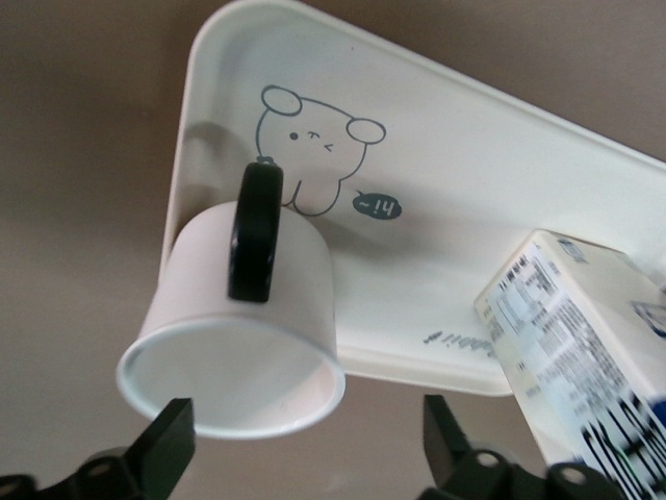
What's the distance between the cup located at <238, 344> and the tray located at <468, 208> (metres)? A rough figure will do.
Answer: 0.15 meters
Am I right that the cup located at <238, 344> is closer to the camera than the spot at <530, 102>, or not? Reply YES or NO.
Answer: NO
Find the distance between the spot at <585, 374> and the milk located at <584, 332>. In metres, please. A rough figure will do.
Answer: 0.02 meters
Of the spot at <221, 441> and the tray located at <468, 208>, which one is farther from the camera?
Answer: The spot at <221, 441>
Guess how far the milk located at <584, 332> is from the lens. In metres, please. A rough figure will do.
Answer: 0.20 meters
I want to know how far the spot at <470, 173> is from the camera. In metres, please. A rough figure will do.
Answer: 0.21 meters
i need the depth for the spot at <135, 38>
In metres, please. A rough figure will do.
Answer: 0.16 meters
